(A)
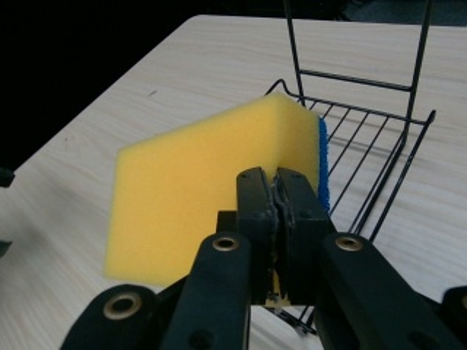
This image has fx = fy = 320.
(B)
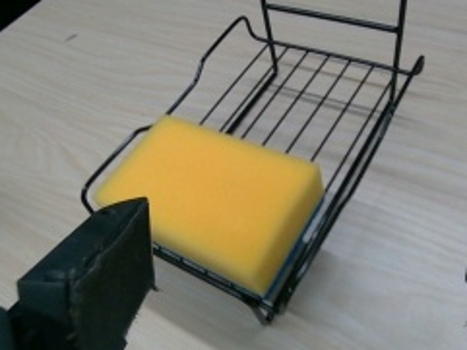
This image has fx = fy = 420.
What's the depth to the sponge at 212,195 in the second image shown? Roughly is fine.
It's 8 inches away.

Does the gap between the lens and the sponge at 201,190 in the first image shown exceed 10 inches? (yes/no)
no

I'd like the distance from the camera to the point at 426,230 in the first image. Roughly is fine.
9 inches.

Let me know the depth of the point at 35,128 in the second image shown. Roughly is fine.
About 16 inches from the camera.

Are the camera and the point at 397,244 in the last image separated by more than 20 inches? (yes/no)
no

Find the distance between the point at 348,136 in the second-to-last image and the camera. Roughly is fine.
13 inches.

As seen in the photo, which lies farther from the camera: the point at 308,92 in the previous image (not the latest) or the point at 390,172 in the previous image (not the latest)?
The point at 308,92 in the previous image (not the latest) sits farther back.

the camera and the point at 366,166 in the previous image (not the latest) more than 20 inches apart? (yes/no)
no

